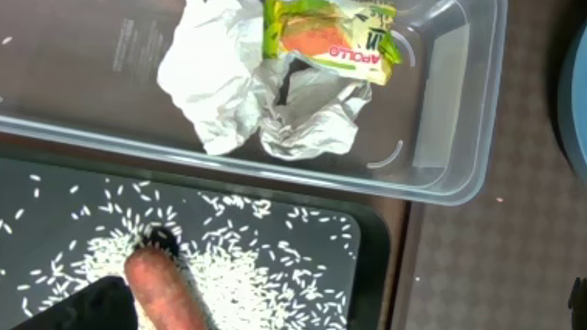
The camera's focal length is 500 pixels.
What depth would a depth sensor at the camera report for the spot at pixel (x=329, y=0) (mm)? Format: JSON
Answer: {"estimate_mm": 294}
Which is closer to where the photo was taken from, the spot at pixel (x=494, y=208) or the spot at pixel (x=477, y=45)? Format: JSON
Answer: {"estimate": "spot at pixel (x=477, y=45)"}
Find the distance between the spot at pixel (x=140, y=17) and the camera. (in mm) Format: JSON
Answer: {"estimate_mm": 339}
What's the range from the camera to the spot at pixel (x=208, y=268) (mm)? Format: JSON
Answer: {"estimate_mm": 338}
